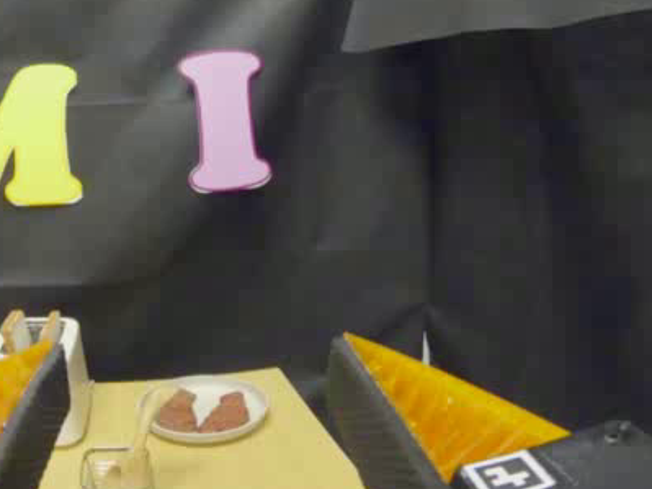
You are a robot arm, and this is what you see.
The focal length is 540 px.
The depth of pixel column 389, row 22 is 1015mm.
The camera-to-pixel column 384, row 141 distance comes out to 1121mm.
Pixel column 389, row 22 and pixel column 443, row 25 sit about 146mm from each other.
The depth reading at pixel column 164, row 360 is 1059mm.
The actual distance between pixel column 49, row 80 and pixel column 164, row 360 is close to 691mm.
